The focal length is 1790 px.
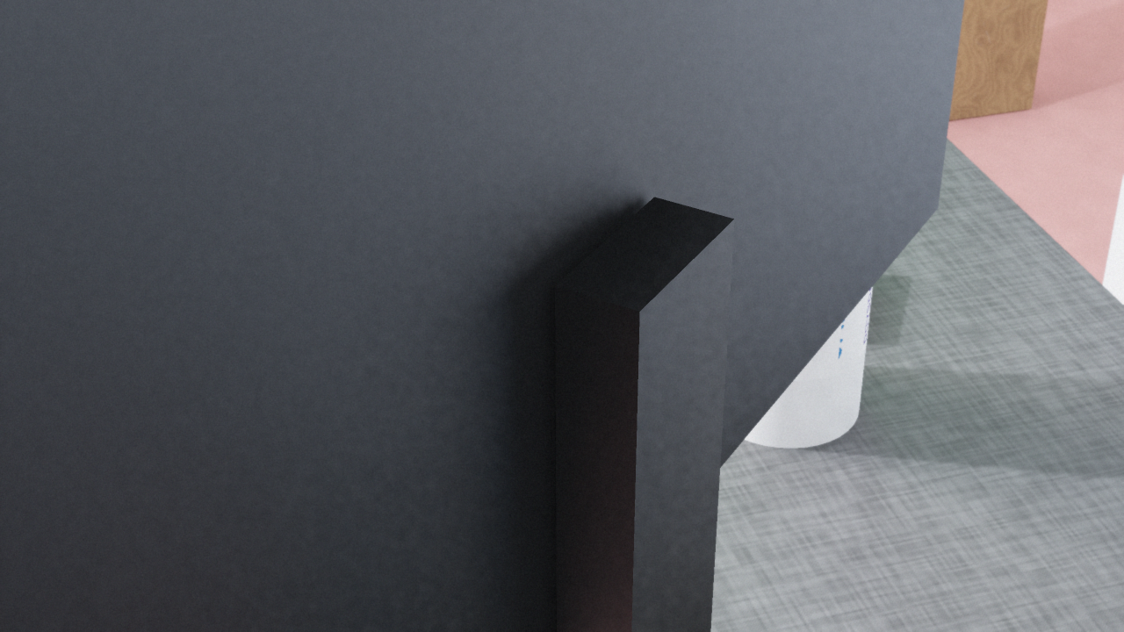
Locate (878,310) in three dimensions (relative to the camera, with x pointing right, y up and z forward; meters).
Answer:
(0.172, 0.003, 0.975)

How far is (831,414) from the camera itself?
86.6 cm

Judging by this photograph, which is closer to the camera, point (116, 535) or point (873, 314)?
point (116, 535)

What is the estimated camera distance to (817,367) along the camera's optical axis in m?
0.846

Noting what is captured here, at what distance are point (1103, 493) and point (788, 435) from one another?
0.488 feet

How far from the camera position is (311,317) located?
37.2 centimetres

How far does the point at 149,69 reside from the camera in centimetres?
30.8

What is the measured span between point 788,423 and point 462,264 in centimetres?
46.4

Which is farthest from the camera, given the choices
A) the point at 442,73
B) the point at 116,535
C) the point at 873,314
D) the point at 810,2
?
the point at 873,314

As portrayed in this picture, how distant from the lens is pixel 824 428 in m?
0.869

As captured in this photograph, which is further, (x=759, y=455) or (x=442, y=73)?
(x=759, y=455)

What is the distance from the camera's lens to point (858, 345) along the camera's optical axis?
85.7 centimetres

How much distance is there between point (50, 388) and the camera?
30.8cm

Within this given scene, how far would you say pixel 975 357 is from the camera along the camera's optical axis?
93.6 centimetres

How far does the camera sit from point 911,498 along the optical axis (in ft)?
2.749

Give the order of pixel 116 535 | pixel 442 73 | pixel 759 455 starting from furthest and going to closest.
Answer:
pixel 759 455
pixel 442 73
pixel 116 535

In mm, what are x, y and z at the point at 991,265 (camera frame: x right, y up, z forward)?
(243, 29, 1015)

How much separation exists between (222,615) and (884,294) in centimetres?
66.8

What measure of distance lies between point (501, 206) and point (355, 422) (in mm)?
67

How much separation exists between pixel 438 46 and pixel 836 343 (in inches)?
19.20

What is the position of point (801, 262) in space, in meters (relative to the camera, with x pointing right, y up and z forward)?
(0.085, 0.019, 0.637)

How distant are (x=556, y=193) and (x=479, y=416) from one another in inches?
2.35

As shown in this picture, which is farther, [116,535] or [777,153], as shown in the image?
[777,153]
